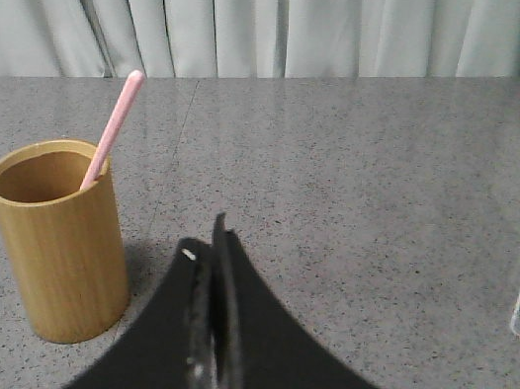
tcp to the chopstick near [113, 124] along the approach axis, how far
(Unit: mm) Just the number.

177

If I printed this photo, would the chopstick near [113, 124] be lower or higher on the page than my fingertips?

higher

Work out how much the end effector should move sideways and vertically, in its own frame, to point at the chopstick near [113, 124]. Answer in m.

left: 0.057, down: 0.022

